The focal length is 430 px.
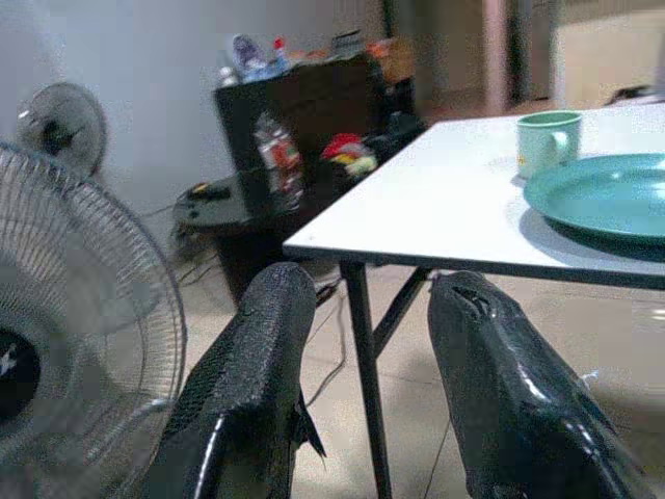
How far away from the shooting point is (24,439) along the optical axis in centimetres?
39.6

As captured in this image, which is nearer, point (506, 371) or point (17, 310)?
point (506, 371)

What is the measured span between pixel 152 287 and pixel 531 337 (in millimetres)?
487

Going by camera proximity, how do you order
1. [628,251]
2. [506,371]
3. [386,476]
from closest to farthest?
1. [506,371]
2. [628,251]
3. [386,476]

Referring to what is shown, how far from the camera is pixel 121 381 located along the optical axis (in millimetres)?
466

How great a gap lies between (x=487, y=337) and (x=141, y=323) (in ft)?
1.596

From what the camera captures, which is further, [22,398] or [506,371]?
[22,398]

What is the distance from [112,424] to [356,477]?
61.0cm

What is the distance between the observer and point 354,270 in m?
0.557

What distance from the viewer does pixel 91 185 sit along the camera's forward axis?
1.447ft

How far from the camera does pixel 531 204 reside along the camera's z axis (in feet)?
1.433

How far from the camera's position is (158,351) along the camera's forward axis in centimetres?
49.9

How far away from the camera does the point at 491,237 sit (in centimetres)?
44.7

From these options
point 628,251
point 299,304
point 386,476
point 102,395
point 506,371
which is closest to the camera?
point 506,371

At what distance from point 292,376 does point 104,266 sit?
1.478 feet

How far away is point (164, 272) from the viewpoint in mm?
497

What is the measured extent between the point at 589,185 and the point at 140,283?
52.5cm

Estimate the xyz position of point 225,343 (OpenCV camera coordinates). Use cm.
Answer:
(-1.8, 1.5, 6.9)

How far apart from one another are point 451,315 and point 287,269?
0.036 m

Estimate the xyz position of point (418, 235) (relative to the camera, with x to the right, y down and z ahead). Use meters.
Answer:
(0.092, -0.019, 0.489)

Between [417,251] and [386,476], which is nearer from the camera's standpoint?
[417,251]

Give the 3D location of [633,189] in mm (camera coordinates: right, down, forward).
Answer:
(328, -70, 469)

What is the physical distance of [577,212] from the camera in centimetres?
44.7
